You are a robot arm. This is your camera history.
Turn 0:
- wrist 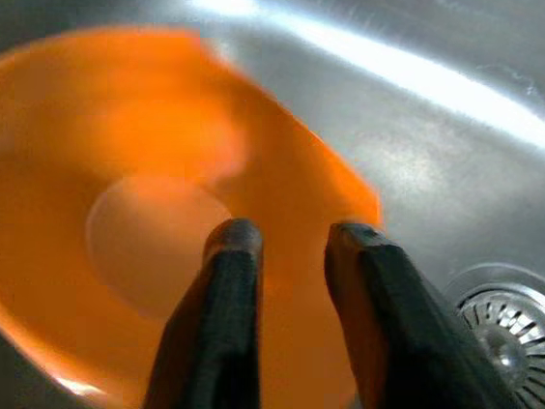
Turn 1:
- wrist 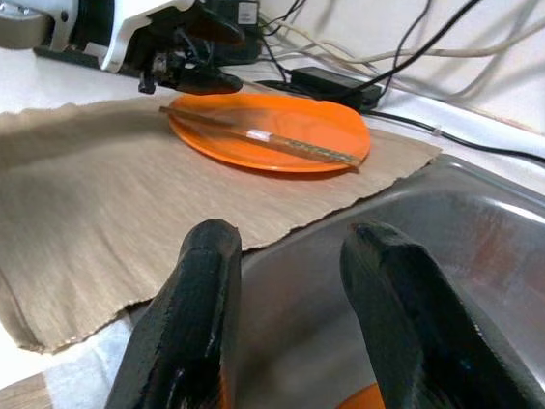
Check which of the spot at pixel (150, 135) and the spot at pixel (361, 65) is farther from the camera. the spot at pixel (361, 65)
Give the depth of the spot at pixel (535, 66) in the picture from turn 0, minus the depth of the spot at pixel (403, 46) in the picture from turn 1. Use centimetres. -27.3 centimeters
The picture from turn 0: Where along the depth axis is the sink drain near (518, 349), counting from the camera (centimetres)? approximately 24.3 centimeters
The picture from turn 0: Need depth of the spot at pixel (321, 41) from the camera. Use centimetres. approximately 28.8 centimeters
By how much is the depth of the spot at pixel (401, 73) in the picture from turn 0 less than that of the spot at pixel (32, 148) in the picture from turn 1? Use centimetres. 5.6 centimeters
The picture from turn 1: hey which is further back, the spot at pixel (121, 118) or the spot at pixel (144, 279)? the spot at pixel (121, 118)
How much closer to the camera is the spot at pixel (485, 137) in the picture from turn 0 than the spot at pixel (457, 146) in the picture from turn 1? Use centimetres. 20.2 centimeters
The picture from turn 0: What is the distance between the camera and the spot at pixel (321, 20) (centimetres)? approximately 28.4 centimeters
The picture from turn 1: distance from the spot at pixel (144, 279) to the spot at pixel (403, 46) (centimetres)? approximately 47.6 centimeters
